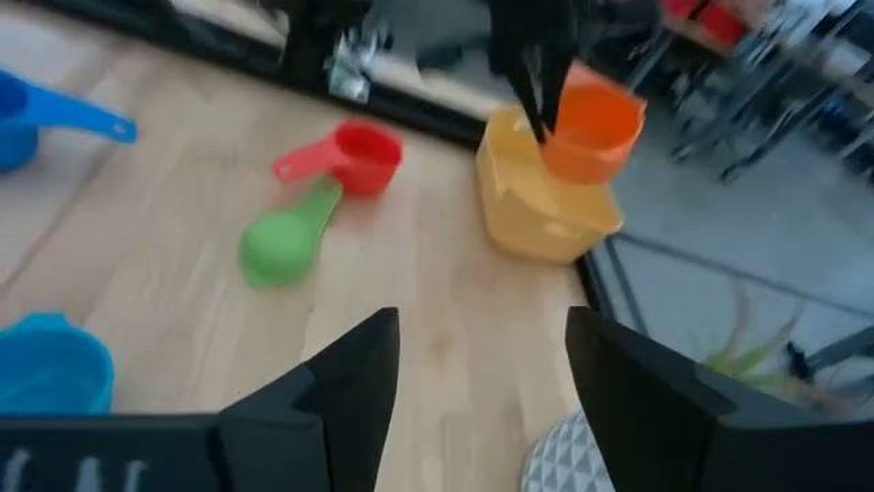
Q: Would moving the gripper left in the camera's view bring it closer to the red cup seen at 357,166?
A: yes
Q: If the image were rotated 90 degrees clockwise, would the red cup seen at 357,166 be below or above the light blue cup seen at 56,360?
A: below
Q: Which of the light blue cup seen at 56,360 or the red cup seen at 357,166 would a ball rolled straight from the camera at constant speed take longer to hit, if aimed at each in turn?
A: the red cup
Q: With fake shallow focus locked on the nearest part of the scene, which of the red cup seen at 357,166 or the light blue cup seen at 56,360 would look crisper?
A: the light blue cup
